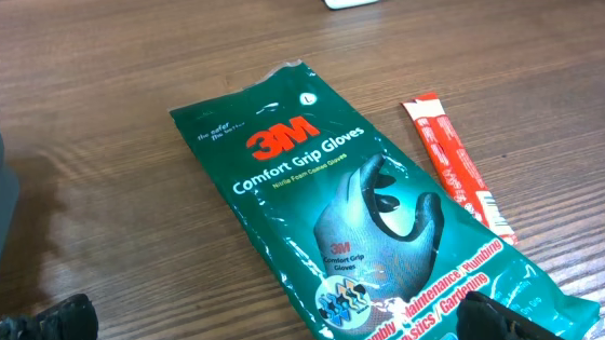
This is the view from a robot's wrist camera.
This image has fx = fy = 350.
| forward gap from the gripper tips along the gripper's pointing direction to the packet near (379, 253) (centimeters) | 10.6 |
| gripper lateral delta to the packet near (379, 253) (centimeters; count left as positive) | -6.2 |
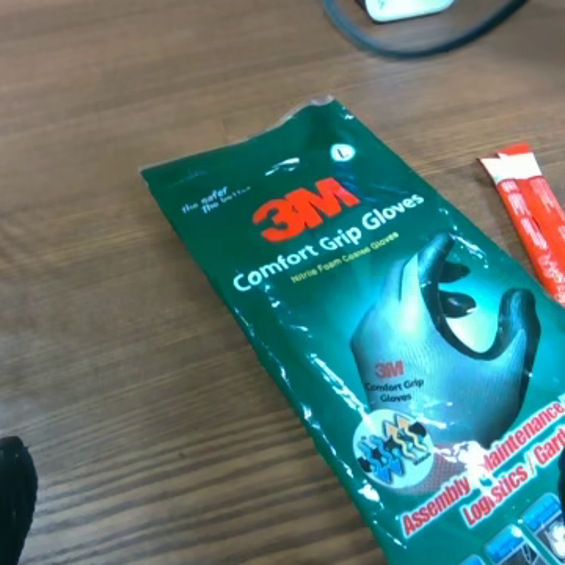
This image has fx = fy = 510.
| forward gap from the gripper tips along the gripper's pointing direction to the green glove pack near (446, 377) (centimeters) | 10.6 |
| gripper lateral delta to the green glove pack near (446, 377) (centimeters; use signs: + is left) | -6.2 |
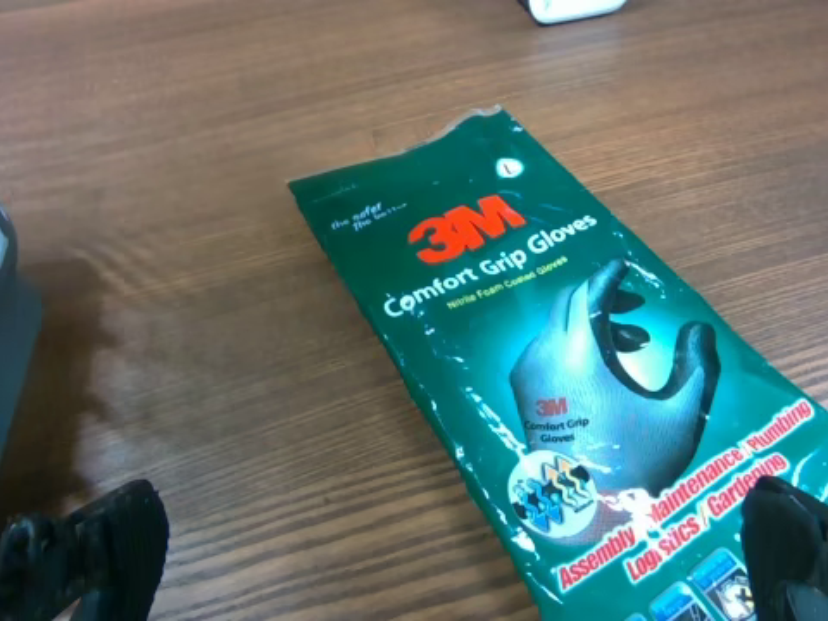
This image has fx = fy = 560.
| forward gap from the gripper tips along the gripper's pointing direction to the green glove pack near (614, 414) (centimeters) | 10.6 |
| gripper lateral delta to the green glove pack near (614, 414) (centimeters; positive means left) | -6.1 |
